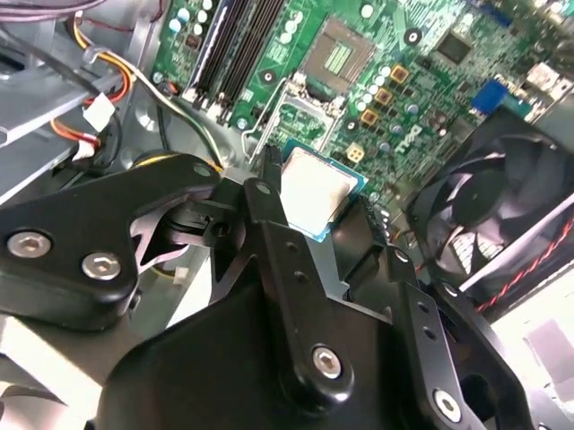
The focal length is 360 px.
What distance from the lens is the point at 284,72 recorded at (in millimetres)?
266

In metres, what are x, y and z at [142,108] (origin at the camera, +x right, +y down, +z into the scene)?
(-0.122, -0.088, 0.299)

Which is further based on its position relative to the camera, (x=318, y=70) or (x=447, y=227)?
(x=318, y=70)

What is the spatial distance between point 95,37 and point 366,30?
0.673 feet

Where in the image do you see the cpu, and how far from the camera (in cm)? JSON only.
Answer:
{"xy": [316, 193], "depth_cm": 15.2}

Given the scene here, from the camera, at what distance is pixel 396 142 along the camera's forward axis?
0.29 m

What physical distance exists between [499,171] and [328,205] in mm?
113

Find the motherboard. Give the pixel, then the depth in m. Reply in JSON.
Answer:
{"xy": [431, 81], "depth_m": 0.262}

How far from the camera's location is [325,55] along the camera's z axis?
0.836ft

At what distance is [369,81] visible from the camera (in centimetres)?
26.4

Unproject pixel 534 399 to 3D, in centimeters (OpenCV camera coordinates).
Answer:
(5.9, 4.5, 8.4)

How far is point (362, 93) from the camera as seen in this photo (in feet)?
0.88

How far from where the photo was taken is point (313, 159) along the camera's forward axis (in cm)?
14.5

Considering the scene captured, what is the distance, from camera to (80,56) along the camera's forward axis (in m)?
0.25

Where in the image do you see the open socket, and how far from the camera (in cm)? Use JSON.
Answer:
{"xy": [342, 56], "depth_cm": 25.4}

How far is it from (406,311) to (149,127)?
0.931 ft

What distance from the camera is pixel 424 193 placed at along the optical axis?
0.25 metres

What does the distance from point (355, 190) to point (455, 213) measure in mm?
97

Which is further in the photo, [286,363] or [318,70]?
[318,70]

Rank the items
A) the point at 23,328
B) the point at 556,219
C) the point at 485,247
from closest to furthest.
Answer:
the point at 23,328 → the point at 556,219 → the point at 485,247
